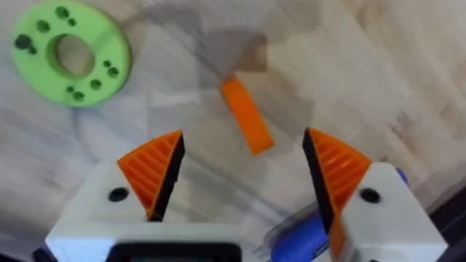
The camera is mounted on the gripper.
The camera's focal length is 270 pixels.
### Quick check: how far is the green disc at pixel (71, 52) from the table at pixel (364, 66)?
Close to 11.8 inches.

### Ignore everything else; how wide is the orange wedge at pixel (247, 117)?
I'd estimate 0.8 inches.

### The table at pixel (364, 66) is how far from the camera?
Its depth is about 11.9 inches.

